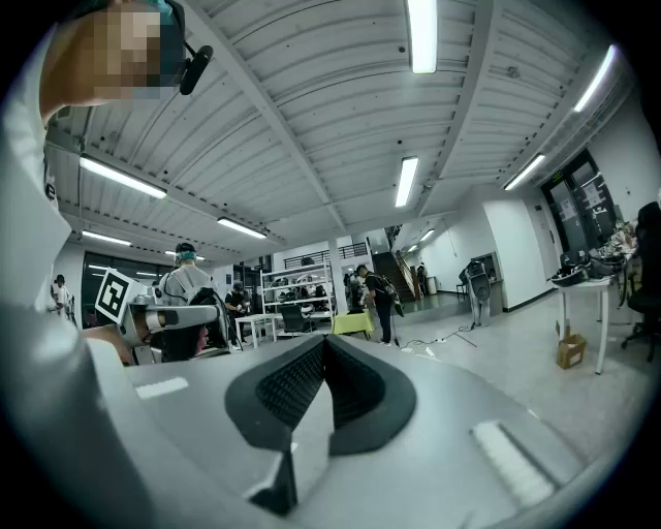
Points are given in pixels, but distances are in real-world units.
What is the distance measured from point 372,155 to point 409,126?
703mm

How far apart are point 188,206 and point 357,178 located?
122.48 inches

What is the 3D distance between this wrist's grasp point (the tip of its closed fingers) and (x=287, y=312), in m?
3.752

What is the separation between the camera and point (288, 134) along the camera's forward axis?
1442 mm

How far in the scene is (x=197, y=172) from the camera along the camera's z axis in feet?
5.806

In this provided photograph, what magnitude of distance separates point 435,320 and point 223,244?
666.2cm

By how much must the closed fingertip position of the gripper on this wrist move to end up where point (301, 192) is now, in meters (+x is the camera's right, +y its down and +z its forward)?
(-0.516, -1.380, 2.748)

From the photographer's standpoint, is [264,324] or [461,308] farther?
[264,324]

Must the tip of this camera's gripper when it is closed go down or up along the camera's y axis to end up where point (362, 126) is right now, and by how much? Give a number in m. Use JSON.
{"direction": "up", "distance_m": 1.786}

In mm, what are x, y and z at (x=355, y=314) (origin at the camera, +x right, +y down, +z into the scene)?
(560, 1080, 3074)

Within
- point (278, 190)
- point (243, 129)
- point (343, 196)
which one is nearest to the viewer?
point (243, 129)

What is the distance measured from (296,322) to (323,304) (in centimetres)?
140.2

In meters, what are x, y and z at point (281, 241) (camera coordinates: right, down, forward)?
(-1.530, -0.666, 4.986)

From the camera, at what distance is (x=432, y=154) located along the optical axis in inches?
81.45

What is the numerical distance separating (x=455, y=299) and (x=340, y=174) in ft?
15.537

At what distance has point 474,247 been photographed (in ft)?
10.965

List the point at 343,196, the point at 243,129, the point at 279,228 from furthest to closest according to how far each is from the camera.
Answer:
the point at 279,228 → the point at 343,196 → the point at 243,129

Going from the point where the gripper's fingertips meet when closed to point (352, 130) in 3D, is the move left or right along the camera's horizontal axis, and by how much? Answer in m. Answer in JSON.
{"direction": "right", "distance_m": 0.324}

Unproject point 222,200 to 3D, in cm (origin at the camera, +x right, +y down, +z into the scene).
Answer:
(-204.6, -117.6, 259.6)

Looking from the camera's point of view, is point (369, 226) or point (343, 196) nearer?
point (343, 196)

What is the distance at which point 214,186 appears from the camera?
85.52 inches

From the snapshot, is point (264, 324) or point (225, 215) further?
point (264, 324)

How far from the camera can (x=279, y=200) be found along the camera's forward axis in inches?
118.39

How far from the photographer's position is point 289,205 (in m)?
3.219

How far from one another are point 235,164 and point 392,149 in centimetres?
237.1

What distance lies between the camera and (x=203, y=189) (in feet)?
7.111

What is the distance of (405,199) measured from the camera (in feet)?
8.828
